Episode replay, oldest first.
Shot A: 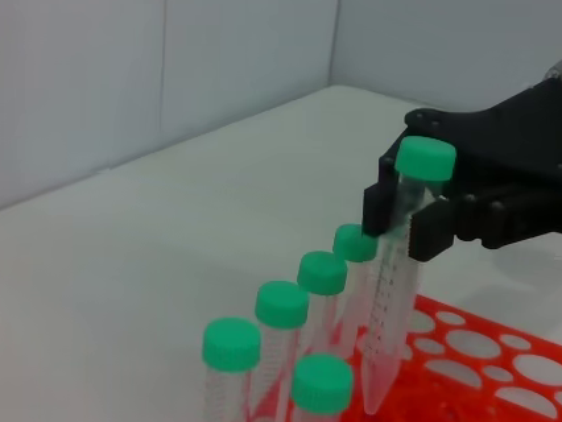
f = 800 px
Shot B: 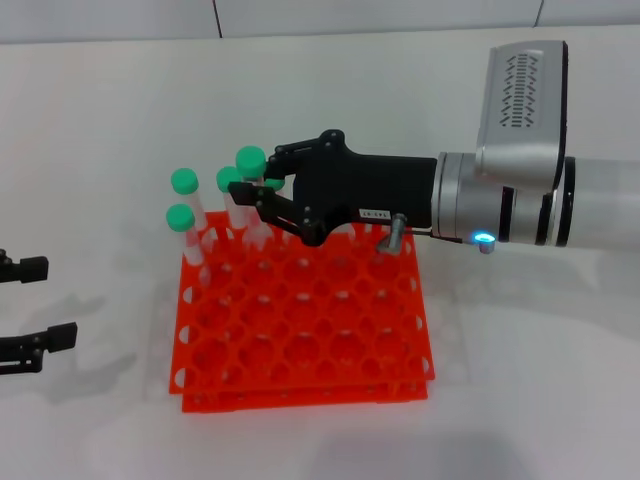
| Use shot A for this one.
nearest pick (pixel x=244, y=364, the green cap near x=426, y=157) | pixel x=244, y=364 |
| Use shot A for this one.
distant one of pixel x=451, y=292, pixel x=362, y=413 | pixel x=451, y=292 |
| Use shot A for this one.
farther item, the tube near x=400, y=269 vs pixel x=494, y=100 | pixel x=494, y=100 |
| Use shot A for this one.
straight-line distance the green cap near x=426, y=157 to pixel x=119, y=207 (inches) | 15 |
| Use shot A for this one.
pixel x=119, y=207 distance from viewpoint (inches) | 26 |
